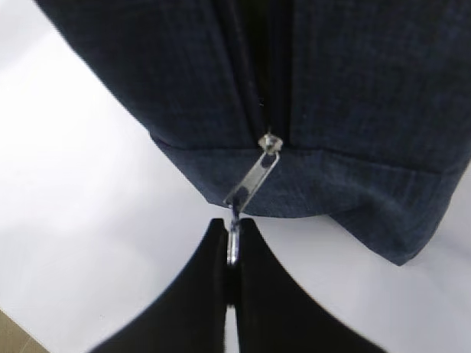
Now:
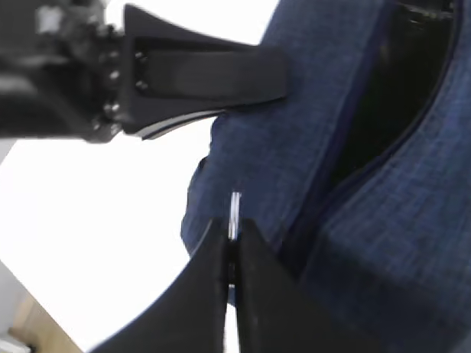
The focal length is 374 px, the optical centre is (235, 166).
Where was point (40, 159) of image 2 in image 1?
out of view
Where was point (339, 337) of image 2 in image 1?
on the gripper
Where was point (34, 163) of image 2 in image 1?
out of view
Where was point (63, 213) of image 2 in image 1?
out of view
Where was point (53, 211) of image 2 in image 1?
out of view
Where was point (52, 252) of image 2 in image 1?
out of view
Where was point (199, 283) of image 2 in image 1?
on the gripper
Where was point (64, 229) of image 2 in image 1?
out of view
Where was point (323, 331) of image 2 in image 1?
on the gripper
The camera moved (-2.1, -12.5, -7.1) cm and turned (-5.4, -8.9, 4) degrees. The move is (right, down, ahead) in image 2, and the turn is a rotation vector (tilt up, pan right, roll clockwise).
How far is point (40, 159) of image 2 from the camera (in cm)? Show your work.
Same point in image 1: out of view, so can't triangulate
Estimated depth ≈ 58.4 cm
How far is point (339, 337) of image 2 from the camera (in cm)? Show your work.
Same point in image 1: it moves with the camera, so can't triangulate
Estimated depth ≈ 6.2 cm
